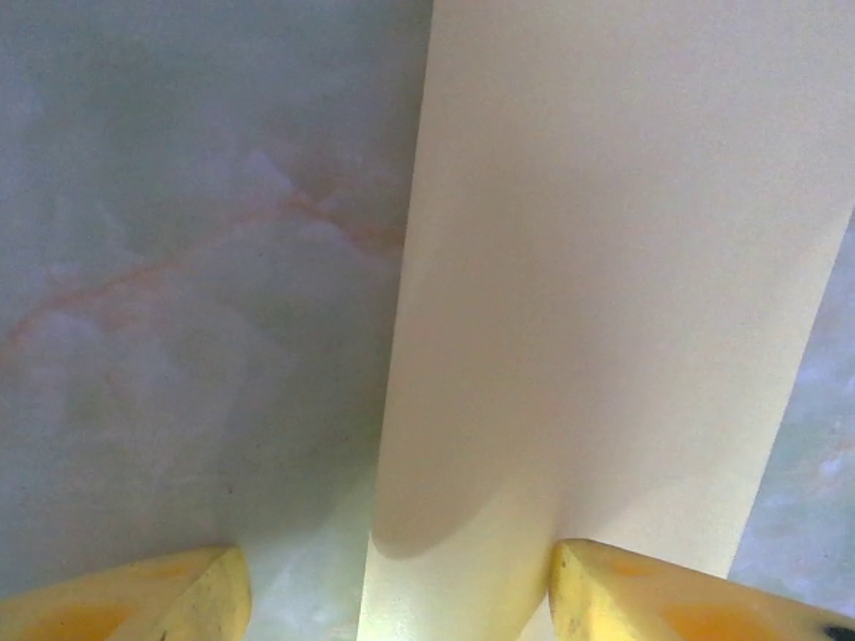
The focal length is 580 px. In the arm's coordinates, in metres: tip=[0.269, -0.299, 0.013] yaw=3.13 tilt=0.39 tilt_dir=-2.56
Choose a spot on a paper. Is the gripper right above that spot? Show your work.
Paper: at (635, 187)
Spot straight below the gripper: (390, 528)
Error right in the image ≈ 0.038 m
Error up in the image ≈ 0.055 m
Image right, in the arm's axes = (cos(yaw), sin(yaw)) = (cos(3.13), sin(3.13)) = (-1.000, 0.012)
Image up, in the arm's axes = (-sin(yaw), cos(yaw)) = (-0.012, -1.000)
Move = error right · image right + error up · image up = 0.038 · (-1.000, 0.012) + 0.055 · (-0.012, -1.000) = (-0.039, -0.055) m
Target = tip + move = (0.269, -0.299) + (-0.039, -0.055) = (0.230, -0.354) m
Length of the move = √((-0.039)² + (-0.055)²) = 0.067 m
Lined up (within 0.02 m)? 0.067 ≥ 0.02, so no
